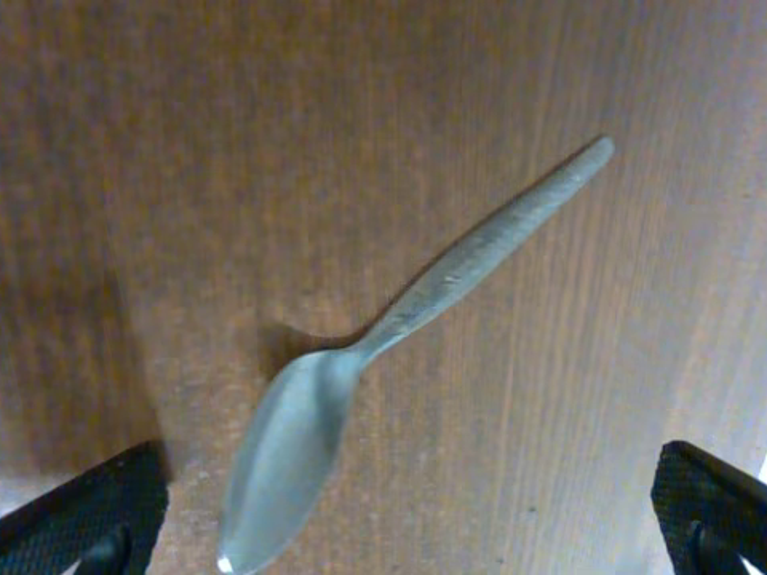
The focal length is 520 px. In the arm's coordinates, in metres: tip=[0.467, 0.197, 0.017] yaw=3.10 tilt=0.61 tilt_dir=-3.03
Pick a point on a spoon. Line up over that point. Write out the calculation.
Spoon: pixel (285, 463)
Spot straight below the gripper: (342, 405)
Error right in the image ≈ -0.015 m
Error up in the image ≈ -0.009 m
Image right, in the arm's axes = (cos(yaw), sin(yaw)) = (cos(3.10), sin(3.10)) = (-0.999, 0.042)
Image up, in the arm's axes = (-sin(yaw), cos(yaw)) = (-0.042, -0.999)
Move = error right · image right + error up · image up = -0.015 · (-0.999, 0.042) + (-0.009) · (-0.042, -0.999) = (0.015, 0.008) m
Target = tip + move = (0.467, 0.197) + (0.015, 0.008) = (0.482, 0.205) m
Distance to move = √(0.015² + 0.008²) = 0.017 m
Lined up to begin with (within 0.02 m)? 0.017 < 0.02, so yes
